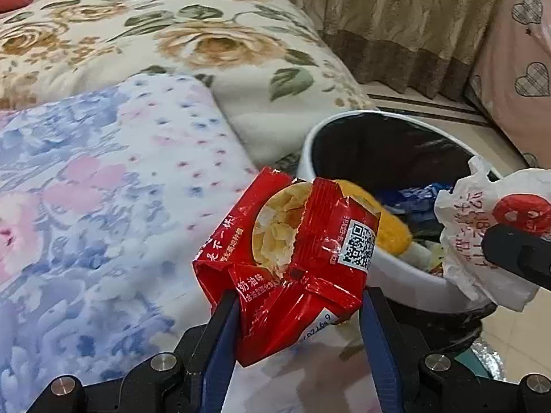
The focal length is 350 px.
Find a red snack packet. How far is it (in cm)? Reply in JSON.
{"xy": [314, 292], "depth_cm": 11.2}
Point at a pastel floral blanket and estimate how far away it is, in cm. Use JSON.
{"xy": [30, 248], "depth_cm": 18.8}
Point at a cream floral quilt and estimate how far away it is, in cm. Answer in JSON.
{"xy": [229, 33], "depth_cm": 45.8}
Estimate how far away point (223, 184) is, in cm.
26.5
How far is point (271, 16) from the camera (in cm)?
58.3
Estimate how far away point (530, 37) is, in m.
1.267
